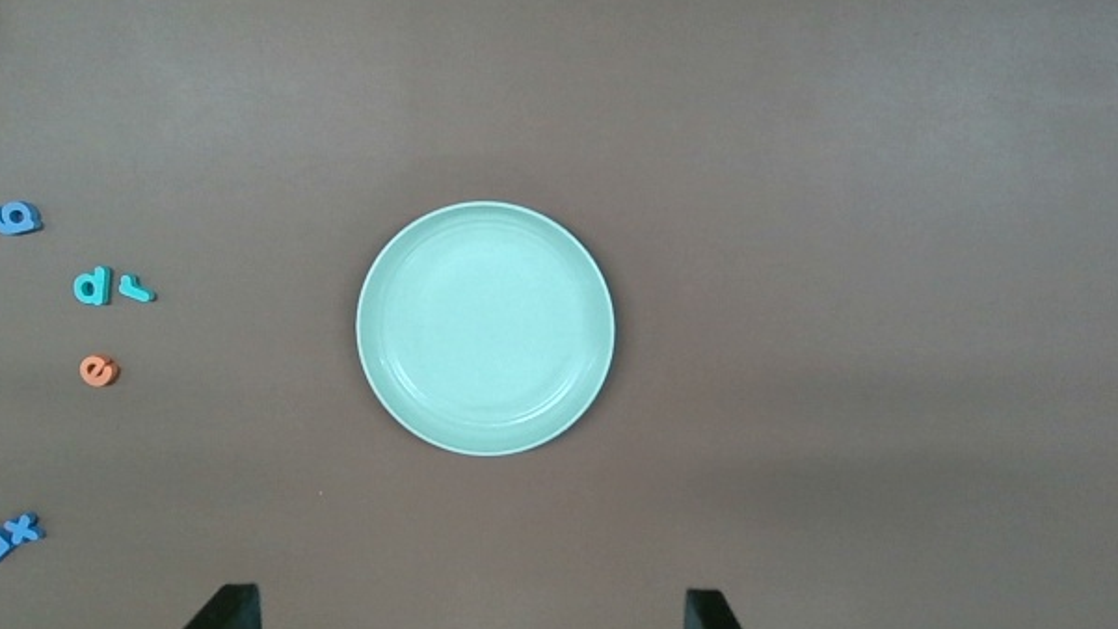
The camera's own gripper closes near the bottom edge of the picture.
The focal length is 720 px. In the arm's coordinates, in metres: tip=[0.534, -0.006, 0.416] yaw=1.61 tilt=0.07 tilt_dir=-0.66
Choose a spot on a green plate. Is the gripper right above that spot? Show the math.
Green plate: pixel (482, 307)
Where the gripper would land: (531, 331)
Error right in the picture ≈ -0.038 m
Error up in the picture ≈ 0.020 m
Picture right, in the arm's axes = (cos(yaw), sin(yaw)) = (cos(1.61), sin(1.61)) = (-0.039, 0.999)
Picture up, in the arm's axes = (-sin(yaw), cos(yaw)) = (-0.999, -0.039)
Move = error right × picture right + error up × picture up = -0.038 × (-0.039, 0.999) + 0.020 × (-0.999, -0.039) = (-0.018, -0.039) m
Target = tip + move = (0.534, -0.006) + (-0.018, -0.039) = (0.516, -0.045) m
Distance to move = √((-0.018)² + (-0.039)²) = 0.043 m
Lined up (within 0.02 m)? 0.043 ≥ 0.02, so no
